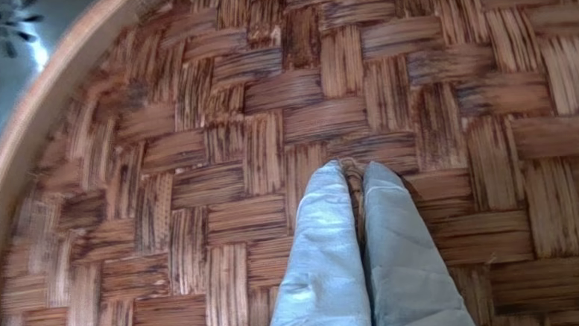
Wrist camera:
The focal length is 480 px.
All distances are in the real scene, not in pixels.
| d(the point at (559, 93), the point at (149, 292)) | 14.3 cm |
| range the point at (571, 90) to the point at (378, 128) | 6.0 cm |
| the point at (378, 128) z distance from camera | 15.5 cm |
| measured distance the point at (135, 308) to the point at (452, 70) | 12.9 cm |
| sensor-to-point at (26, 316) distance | 16.6 cm |
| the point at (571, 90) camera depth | 14.4 cm |
